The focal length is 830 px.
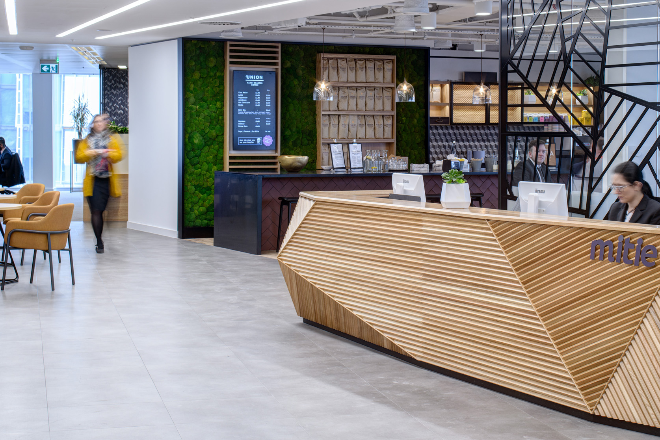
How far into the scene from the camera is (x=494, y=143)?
16.2m

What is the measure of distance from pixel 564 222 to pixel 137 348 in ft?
11.1

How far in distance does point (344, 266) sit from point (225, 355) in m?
1.09

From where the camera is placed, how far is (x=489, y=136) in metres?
16.2

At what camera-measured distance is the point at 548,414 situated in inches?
187

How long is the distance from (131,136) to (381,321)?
9660 mm

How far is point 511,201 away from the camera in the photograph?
7.99m

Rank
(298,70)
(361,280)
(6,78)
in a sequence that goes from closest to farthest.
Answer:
1. (361,280)
2. (298,70)
3. (6,78)

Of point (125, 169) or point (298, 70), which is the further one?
point (125, 169)

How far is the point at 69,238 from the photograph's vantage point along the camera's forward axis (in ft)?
29.7

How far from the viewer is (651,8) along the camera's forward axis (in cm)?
642

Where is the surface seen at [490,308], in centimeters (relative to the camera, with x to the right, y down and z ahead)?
(100, 55, 511)

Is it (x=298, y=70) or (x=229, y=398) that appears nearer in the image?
(x=229, y=398)

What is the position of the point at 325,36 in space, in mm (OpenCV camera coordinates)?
(-78, -3038, 13602)

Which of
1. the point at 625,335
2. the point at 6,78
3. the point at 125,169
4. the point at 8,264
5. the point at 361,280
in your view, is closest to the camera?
the point at 625,335

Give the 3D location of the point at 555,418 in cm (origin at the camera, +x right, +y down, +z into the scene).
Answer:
(128, 113, 468)

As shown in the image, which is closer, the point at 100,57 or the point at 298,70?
the point at 298,70

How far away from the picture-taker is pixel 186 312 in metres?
7.66

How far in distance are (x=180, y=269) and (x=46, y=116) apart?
46.4 ft

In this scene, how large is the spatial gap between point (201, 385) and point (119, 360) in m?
0.92

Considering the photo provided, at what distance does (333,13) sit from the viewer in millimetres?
10824

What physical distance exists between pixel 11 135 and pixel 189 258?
14848 millimetres

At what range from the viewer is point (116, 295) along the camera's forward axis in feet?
27.9
